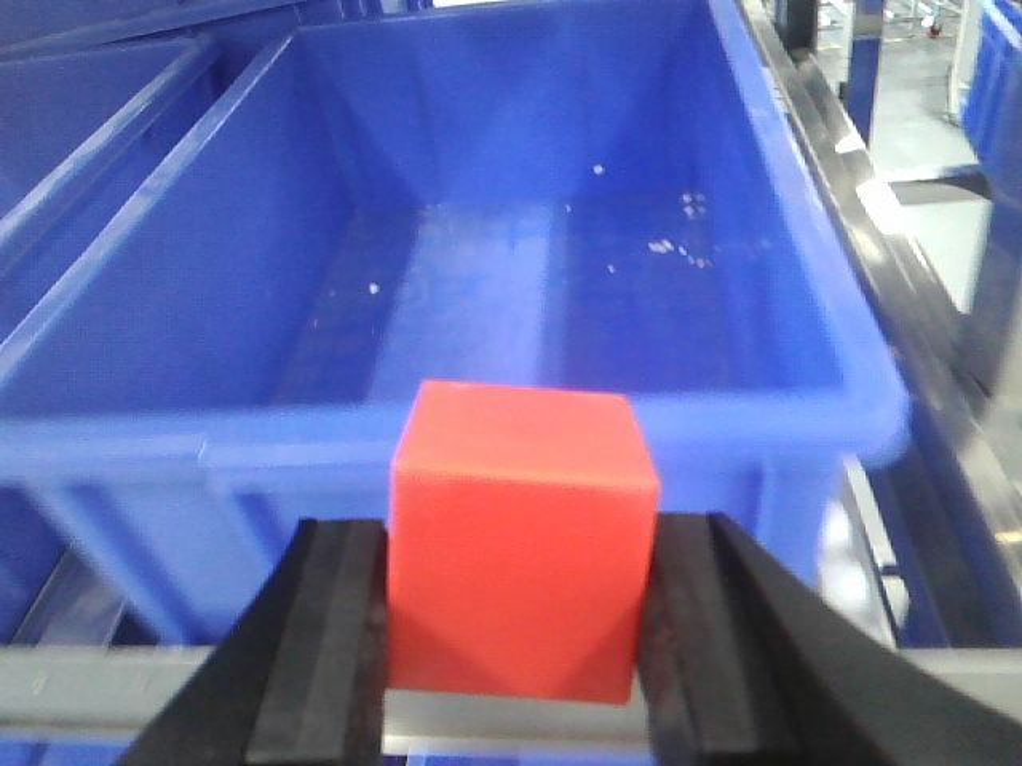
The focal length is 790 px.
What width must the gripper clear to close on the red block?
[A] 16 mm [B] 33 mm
B
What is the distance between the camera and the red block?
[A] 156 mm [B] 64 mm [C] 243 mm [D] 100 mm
D
